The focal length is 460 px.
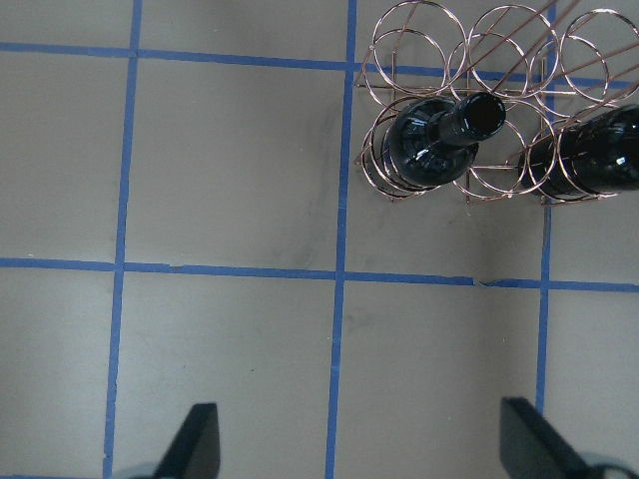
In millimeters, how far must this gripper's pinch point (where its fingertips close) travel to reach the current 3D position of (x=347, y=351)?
367

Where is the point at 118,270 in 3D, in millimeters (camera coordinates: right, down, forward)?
(-227, 38, 507)

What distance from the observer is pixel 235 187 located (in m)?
0.515

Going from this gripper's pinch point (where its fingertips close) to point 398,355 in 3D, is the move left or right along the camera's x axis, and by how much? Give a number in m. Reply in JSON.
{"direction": "right", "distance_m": 0.073}

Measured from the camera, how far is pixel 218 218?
514 mm

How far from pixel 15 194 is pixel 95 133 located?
4.29 inches

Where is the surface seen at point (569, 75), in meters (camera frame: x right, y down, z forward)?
(0.287, -0.190, 0.541)

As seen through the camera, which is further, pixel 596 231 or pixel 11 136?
pixel 596 231

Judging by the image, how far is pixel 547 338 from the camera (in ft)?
1.745

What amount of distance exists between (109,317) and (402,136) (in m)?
0.372

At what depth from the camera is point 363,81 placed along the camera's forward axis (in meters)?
0.525

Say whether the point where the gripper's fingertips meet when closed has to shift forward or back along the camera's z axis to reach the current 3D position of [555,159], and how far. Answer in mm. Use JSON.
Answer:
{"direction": "forward", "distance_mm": 269}

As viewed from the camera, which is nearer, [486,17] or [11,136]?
[11,136]

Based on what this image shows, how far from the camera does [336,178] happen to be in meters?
0.522

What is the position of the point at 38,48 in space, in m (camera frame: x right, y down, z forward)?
(-0.317, -0.208, 0.506)

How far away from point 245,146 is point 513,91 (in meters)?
0.315

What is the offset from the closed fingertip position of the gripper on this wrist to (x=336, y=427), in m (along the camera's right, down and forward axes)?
(0.002, 0.155, 0.358)

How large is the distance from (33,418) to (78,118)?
333 mm

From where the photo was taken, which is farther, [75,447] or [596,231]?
[596,231]

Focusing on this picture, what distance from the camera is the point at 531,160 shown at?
1.598 feet

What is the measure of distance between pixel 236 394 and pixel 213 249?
0.534 feet

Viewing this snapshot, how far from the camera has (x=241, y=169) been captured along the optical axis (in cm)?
51.6

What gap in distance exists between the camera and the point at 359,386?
1.704 ft

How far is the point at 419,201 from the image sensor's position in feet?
1.726

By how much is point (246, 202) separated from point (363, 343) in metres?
0.207
